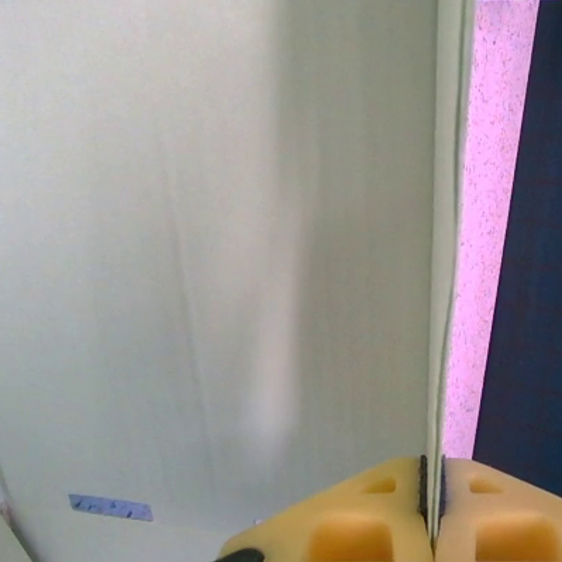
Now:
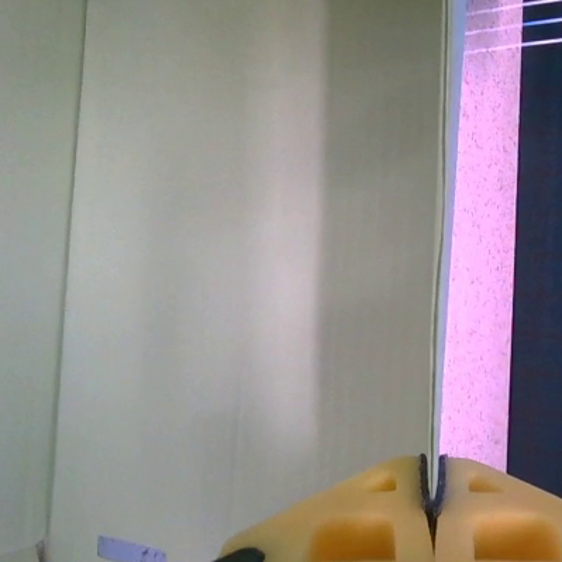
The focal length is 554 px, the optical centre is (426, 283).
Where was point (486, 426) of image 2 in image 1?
[460, 393]
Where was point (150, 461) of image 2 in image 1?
[91, 402]
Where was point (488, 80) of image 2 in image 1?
[501, 30]
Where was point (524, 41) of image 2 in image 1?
out of view
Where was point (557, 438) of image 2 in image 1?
[529, 412]
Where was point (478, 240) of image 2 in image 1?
[473, 199]
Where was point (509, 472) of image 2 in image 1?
[477, 441]
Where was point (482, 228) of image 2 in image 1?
[478, 188]
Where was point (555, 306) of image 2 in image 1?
[543, 278]
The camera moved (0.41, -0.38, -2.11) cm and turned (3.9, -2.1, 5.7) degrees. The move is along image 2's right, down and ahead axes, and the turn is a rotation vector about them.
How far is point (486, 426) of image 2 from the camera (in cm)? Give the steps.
Match in image 1: (460, 393)
Lens distortion: small
With the camera's turn undone = (460, 393) rotated by (-3.9, 2.1, -5.7) degrees = (494, 428)
Shift in x = 494 - 486 = 8 px, too small to triangulate
Depth by eye ≈ 47.0 cm
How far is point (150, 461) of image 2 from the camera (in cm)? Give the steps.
Match in image 1: (91, 402)
Lens distortion: small
With the camera's turn undone = (91, 402) rotated by (-3.9, 2.1, -5.7) degrees = (127, 471)
Shift in x = 127 - 150 = -23 px
Pixels from centre = 127 - 426 = -299 px
Depth = (focal length * move right - pixels from centre * move ahead) / shift = (554 * 0.41 - (-299) * (-2.11)) / (-23) = (227.14 - 630.89) / (-23) = -403.75 / (-23) = 17.6 cm
